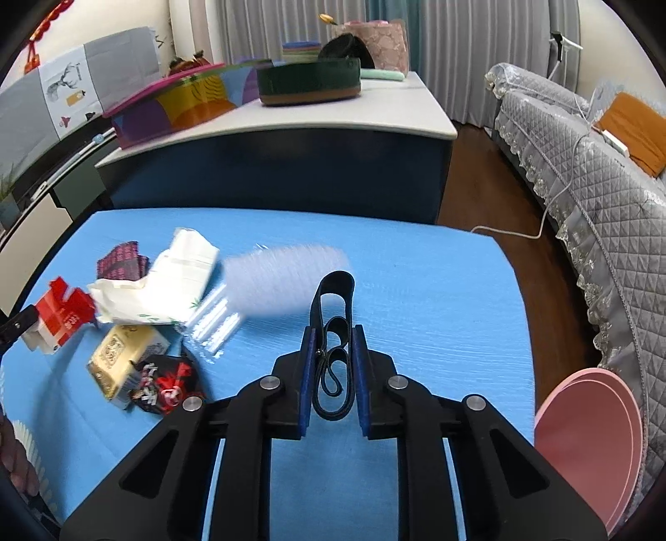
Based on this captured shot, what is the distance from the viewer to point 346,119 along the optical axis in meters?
0.20

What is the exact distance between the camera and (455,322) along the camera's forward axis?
0.17 m

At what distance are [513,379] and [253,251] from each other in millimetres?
246

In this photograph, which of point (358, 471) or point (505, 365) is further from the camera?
point (505, 365)

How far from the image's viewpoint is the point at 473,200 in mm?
826

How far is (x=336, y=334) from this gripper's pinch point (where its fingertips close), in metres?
0.02

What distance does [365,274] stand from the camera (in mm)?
209

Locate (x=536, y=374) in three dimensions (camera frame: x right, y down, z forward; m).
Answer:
(0.450, 0.225, 0.398)

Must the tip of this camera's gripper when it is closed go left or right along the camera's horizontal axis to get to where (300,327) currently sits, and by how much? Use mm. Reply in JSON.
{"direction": "left", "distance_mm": 24}

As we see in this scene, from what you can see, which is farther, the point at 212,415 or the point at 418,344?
the point at 418,344

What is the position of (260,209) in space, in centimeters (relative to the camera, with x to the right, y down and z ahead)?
(-8.6, -7.5, 28.8)

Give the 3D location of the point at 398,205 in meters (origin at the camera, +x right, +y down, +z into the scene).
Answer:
(0.065, -0.067, 0.241)

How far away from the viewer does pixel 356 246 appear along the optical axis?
0.23 m

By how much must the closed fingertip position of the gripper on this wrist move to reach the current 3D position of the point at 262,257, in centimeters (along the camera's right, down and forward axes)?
(-4.9, -4.7, 3.9)

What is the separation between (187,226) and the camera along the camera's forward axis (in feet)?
0.91

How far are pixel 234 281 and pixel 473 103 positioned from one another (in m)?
2.11

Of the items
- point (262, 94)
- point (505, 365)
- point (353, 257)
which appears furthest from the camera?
point (262, 94)

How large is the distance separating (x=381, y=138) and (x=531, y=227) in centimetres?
85.8

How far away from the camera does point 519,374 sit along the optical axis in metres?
0.14

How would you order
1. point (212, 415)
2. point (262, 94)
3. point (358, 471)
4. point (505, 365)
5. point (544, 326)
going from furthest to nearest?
point (544, 326) > point (262, 94) > point (505, 365) > point (358, 471) > point (212, 415)

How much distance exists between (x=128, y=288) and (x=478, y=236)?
0.36m

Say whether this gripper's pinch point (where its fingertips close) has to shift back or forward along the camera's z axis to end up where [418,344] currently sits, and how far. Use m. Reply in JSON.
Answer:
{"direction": "forward", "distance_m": 0.036}

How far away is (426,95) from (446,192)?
0.61 metres

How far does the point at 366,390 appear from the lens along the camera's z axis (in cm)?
7.5

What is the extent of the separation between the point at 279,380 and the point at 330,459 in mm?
86

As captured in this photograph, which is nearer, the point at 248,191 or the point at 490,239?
the point at 490,239

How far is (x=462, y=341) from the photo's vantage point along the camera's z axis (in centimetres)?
16.3
